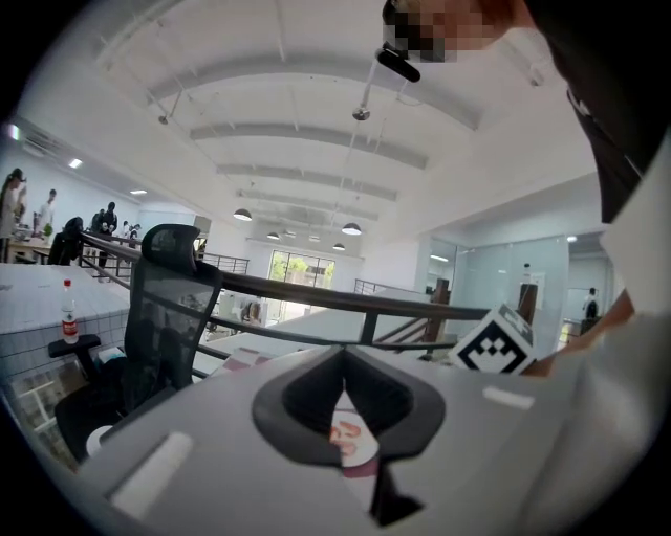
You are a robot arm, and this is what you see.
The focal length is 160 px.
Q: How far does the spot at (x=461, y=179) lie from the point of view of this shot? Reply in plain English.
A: In this image, the depth of the spot at (x=461, y=179) is roughly 2.00 meters.
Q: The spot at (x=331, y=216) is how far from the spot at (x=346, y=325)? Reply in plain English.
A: Measured in 3D, the distance from the spot at (x=346, y=325) to the spot at (x=331, y=216) is 4.47 meters.
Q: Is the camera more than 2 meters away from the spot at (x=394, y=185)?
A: yes
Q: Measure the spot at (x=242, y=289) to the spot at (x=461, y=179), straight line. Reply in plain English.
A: As the crow flies, the spot at (x=242, y=289) to the spot at (x=461, y=179) is 3.18 meters.
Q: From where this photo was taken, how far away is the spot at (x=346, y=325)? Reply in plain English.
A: Relative to the camera, the spot at (x=346, y=325) sits at a depth of 2.02 meters.
